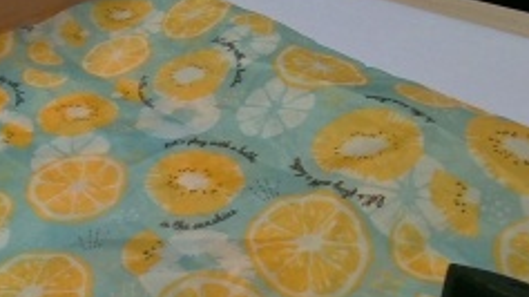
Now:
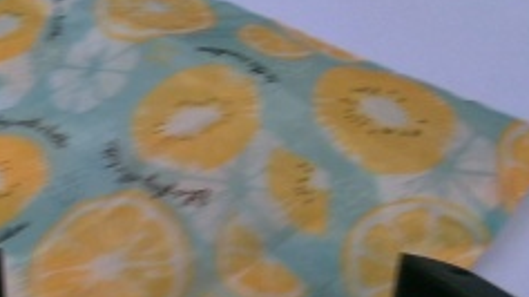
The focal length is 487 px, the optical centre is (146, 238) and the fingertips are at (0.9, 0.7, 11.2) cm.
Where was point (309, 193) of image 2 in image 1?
[464, 204]
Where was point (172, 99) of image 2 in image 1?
[347, 130]
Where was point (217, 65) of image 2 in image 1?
[383, 108]
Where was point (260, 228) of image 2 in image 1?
[425, 227]
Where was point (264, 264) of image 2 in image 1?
[429, 254]
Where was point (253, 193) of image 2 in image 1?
[419, 201]
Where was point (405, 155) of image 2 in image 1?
out of view
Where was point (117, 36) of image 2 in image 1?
[294, 85]
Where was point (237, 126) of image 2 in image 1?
[404, 151]
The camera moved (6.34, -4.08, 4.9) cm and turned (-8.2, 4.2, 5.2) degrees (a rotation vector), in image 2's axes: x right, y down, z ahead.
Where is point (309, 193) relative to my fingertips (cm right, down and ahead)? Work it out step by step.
Match in image 1: (464, 204)
Lens distortion: small
Corrected for the turn = (464, 204) rotated by (8.2, -4.2, -5.2) degrees = (415, 109)
Parallax in x = 415 - 309 = 106 px
Pixels from centre = 415 - 146 = 269 px
Depth = (focal length · move right - pixels from centre · move ahead) / parallax = (487 · 6.34 - 269 · 4.9) / 106 = (3087.58 - 1318.1) / 106 = 1769.48 / 106 = 16.7 cm
Right of the camera = (x - centre x) · depth / focal length = (309 - 146) · 16.7 / 487 = 5.6 cm
Down from the camera = (y - centre y) · depth / focal length = (193 - 238) · 16.7 / 487 = -1.5 cm
Offset = (right, down, depth) - fingertips = (5.6, -1.5, 16.7) - (0.9, 0.7, 11.2) = (4.7, -2.2, 5.5) cm
If I closed now, would that point be between the fingertips? no
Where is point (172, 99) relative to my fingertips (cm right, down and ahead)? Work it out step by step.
Match in image 1: (347, 130)
Lens distortion: small
Corrected for the turn = (347, 130) rotated by (8.2, -4.2, -5.2) degrees = (301, 41)
Parallax in x = 301 - 172 = 129 px
Pixels from centre = 301 - 146 = 155 px
Depth = (focal length · move right - pixels from centre · move ahead) / parallax = (487 · 6.34 - 155 · 4.9) / 129 = (3087.58 - 759.5) / 129 = 2328.08 / 129 = 18.0 cm
Right of the camera = (x - centre x) · depth / focal length = (172 - 146) · 18.0 / 487 = 1.0 cm
Down from the camera = (y - centre y) · depth / focal length = (99 - 238) · 18.0 / 487 = -5.1 cm
Offset = (right, down, depth) - fingertips = (1.0, -5.1, 18.0) - (0.9, 0.7, 11.2) = (0.1, -5.8, 6.8) cm
If I closed now, would that point be between the fingertips? no
